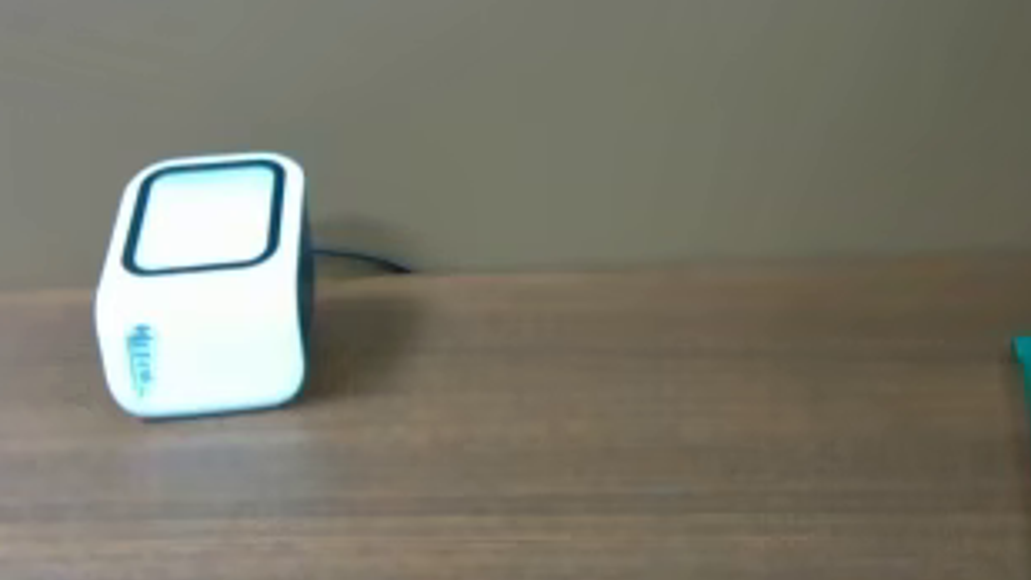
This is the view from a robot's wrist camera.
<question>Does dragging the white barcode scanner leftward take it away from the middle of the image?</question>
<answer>yes</answer>
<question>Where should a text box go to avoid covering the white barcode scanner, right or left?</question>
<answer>right</answer>
